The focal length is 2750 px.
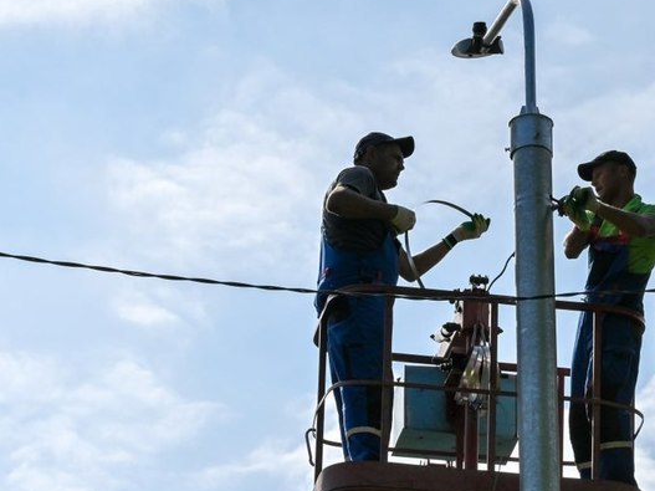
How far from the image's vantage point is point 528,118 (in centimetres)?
1409

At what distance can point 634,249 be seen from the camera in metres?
16.4

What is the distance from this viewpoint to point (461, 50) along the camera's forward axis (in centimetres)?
1593

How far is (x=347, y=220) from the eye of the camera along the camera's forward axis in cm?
1612

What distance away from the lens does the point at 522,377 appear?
44.2ft

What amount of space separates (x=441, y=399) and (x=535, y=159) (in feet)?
8.64

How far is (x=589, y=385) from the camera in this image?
52.2 feet

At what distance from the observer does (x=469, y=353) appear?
16.0 metres

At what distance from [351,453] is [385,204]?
5.03 feet

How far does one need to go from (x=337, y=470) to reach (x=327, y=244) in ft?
5.65

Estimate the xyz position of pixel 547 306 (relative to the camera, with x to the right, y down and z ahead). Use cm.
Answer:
(109, 30, 1364)

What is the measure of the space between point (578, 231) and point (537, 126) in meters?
2.74

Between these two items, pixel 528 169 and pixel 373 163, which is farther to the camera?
pixel 373 163

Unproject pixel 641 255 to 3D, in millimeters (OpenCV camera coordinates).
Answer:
(1871, 59, 16340)

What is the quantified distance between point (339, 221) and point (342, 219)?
24mm

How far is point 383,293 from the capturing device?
15.4 meters

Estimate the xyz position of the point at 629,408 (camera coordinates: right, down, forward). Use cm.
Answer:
(174, 94, 1579)

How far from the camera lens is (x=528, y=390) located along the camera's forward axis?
1335 cm

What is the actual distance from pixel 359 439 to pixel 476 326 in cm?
112

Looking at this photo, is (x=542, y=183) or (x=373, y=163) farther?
(x=373, y=163)
